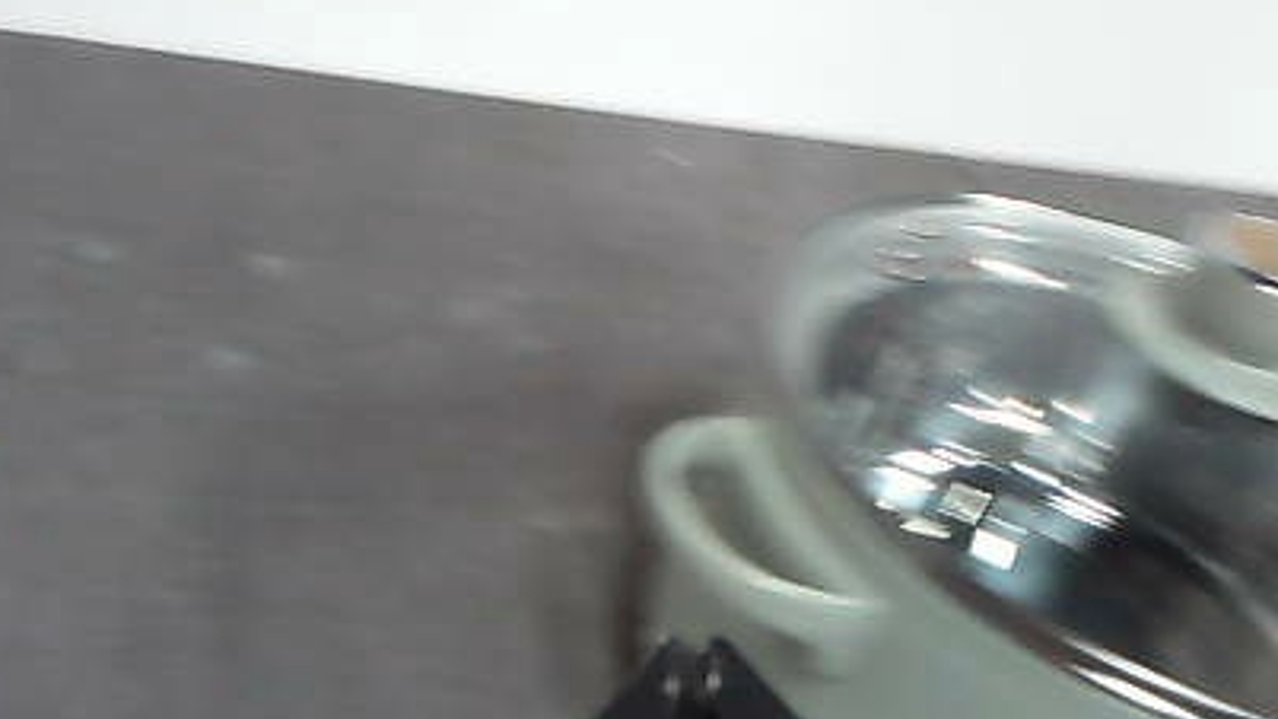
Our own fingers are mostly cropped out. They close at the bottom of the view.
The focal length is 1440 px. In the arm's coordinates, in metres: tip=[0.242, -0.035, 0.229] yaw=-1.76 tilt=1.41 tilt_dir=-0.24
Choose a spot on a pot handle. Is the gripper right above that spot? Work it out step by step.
Pot handle: pixel (742, 551)
Going straight down, the gripper lands: below the picture
Gap right in the picture ~ 0.040 m
Gap up in the picture ~ 0.174 m
Picture right, in the arm's axes = (cos(yaw), sin(yaw)) = (cos(-1.76), sin(-1.76)) = (-0.188, -0.982)
Picture up, in the arm's axes = (-sin(yaw), cos(yaw)) = (0.982, -0.188)
Move = gap right * picture right + gap up * picture up = 0.040 * (-0.188, -0.982) + 0.174 * (0.982, -0.188) = (0.163, -0.072) m
Target = tip + move = (0.242, -0.035) + (0.163, -0.072) = (0.405, -0.107) m
Distance to move = sqrt(0.163**2 + (-0.072)**2) = 0.178 m
Lined up (within 0.02 m)? 0.178 >= 0.02, so no
